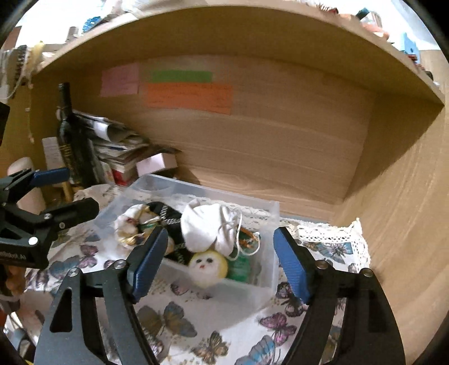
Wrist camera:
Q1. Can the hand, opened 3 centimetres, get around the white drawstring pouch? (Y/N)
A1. N

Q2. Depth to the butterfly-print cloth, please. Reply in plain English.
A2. 16.8 centimetres, roughly.

